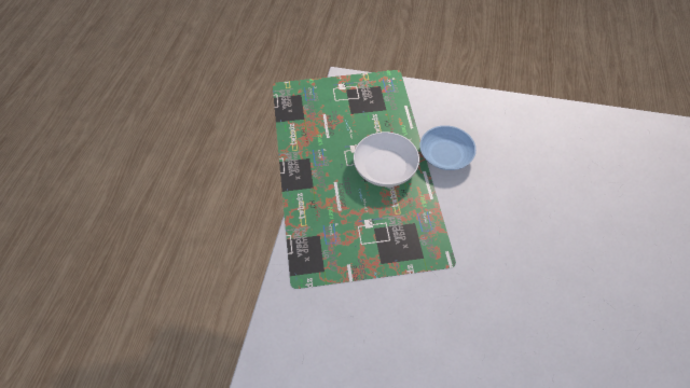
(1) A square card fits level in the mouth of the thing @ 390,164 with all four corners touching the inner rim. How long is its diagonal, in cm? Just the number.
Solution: 11.7
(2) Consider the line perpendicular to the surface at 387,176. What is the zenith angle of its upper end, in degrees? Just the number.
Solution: 1
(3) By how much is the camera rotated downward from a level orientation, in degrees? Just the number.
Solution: 57
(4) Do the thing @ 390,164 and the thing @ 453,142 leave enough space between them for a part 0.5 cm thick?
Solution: Yes.
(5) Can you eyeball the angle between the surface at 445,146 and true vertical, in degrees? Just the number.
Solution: 87
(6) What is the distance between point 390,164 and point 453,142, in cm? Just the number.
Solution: 13.4
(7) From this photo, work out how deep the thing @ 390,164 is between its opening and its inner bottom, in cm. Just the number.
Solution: 2.5
